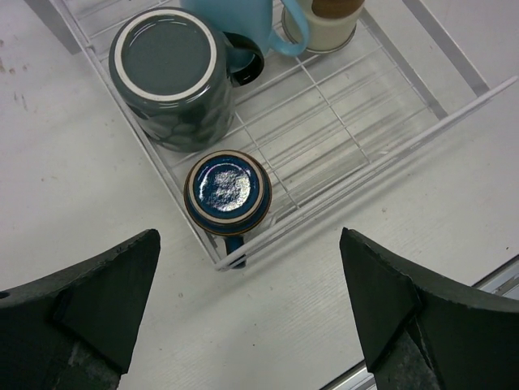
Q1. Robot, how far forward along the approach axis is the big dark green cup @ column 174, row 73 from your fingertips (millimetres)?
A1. 128

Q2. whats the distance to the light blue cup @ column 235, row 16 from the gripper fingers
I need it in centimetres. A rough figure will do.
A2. 19

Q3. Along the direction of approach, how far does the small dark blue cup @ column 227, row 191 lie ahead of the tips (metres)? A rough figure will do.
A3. 0.06

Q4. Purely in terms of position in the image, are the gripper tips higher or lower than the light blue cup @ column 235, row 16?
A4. Lower.

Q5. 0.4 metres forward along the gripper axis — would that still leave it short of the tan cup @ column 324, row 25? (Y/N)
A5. N.

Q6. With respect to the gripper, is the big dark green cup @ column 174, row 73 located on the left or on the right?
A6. left

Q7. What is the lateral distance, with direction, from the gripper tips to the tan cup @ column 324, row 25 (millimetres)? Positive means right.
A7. 64

